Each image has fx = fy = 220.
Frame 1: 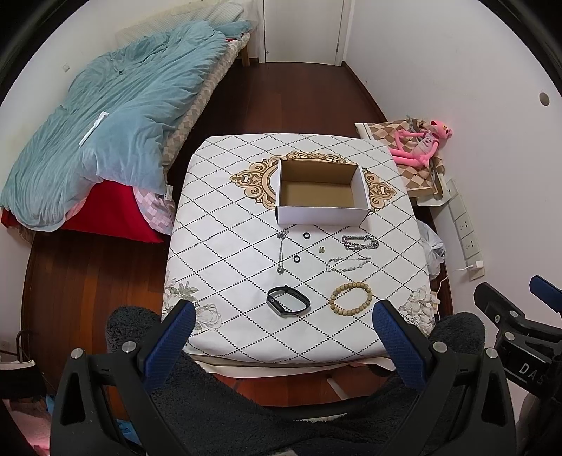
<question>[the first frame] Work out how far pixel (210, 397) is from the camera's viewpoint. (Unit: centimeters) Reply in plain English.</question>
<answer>The camera is separated from pixel (210, 397) by 26.7cm.</answer>
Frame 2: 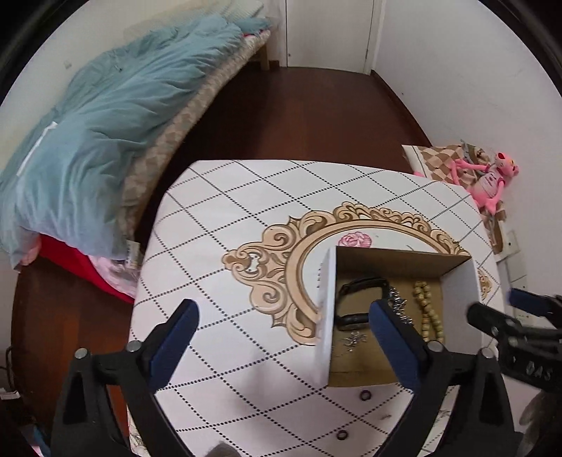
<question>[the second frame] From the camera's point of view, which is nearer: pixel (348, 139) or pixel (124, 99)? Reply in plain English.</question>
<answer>Depth-wise, of pixel (348, 139) and pixel (124, 99), the nearer is pixel (124, 99).</answer>
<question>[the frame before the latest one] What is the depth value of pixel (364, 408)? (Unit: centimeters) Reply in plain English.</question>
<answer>Pixel (364, 408) has a depth from the camera of 27.6cm.</answer>
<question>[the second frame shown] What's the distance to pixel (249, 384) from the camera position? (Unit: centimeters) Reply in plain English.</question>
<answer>The distance from the camera to pixel (249, 384) is 19.0cm.</answer>
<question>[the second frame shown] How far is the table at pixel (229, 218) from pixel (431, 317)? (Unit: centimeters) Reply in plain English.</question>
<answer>The straight-line distance between the table at pixel (229, 218) and pixel (431, 317) is 29.2cm.</answer>
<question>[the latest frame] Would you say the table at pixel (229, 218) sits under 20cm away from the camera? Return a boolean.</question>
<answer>false</answer>
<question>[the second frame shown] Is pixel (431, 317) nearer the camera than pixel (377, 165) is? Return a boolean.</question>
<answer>true</answer>
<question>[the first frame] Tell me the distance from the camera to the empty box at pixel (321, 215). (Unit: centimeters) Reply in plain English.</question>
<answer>The camera is separated from the empty box at pixel (321, 215) by 41.3cm.</answer>
